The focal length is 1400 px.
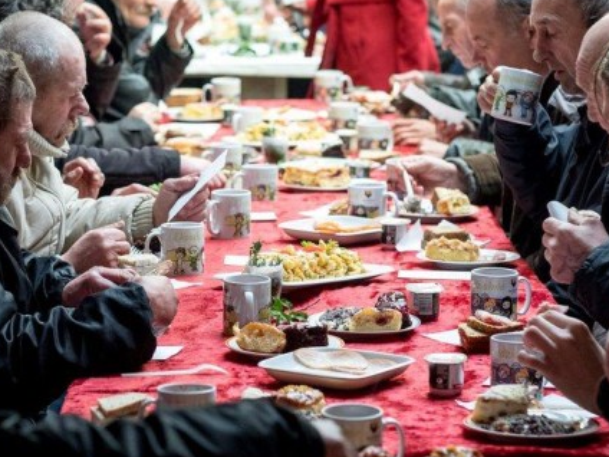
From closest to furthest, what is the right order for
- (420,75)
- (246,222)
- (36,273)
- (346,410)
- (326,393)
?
(346,410) → (326,393) → (36,273) → (246,222) → (420,75)

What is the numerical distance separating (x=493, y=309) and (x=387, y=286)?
0.45 metres

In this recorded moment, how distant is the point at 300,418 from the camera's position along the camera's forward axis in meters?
1.63

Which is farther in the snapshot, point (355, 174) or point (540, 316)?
point (355, 174)

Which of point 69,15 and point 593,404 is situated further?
point 69,15

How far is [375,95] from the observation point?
7154mm

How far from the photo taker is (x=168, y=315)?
9.21ft

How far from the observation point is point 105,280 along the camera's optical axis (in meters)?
2.96

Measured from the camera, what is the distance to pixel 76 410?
244 cm

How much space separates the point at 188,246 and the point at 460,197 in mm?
1205

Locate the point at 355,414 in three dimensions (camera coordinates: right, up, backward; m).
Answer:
(0.08, -0.28, -2.09)

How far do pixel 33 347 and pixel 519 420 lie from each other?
90 cm

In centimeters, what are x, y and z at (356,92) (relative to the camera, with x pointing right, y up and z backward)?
(28, 72, -740)

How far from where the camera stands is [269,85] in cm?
876

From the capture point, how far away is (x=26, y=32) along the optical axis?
3.54 meters

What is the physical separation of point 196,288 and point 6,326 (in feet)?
2.76

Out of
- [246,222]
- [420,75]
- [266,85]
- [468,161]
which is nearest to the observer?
[246,222]

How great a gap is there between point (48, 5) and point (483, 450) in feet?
8.19

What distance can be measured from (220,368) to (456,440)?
58 cm

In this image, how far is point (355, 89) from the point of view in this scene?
767 cm

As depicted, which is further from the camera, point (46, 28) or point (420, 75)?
point (420, 75)

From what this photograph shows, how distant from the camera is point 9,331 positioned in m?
2.60

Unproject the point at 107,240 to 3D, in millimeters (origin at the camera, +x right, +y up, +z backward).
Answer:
(-490, -30, -3463)
